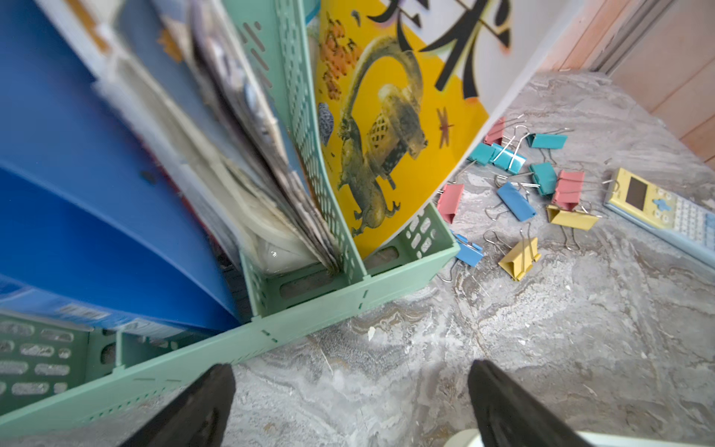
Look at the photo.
1. Which sits closer to the camera, the point at x=410, y=20 or the point at x=571, y=405, in this frame?
point at x=410, y=20
2. Please report the distance between the lens and the point at x=593, y=27. Answer in inches. Leave out the unit.
18.8
3. Report the depth value at the point at x=108, y=151. Answer in inches. Leave out the unit.
3.9
